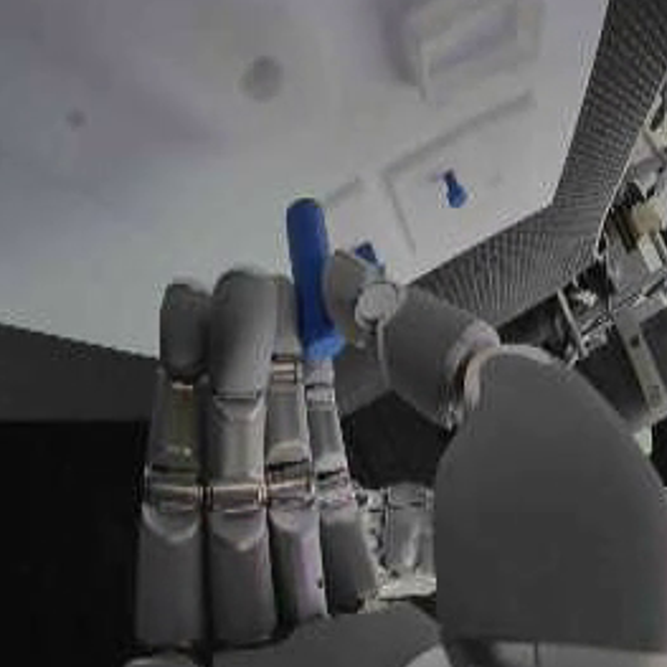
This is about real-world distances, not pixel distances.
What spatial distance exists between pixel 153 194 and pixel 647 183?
1508 millimetres

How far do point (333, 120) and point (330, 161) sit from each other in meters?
0.024

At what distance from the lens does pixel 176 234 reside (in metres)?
0.193

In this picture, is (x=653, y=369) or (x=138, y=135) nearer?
(x=138, y=135)

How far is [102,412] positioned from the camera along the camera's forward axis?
322 millimetres

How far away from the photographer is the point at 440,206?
10.18 inches

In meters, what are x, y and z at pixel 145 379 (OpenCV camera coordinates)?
(-0.191, 0.030, 0.320)

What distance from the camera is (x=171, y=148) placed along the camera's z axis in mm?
148

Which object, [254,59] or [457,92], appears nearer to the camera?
[254,59]

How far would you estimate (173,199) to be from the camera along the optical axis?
172mm

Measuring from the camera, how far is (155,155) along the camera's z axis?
0.148m

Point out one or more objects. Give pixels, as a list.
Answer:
- small blue peg (313, 275)

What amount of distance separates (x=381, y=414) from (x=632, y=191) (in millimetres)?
1528

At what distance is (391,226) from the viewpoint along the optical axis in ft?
0.859

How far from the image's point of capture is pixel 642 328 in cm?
93.3

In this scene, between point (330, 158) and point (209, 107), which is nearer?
point (209, 107)

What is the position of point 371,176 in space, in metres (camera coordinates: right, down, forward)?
(0.023, -0.082, 0.215)

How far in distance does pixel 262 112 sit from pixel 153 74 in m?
0.053
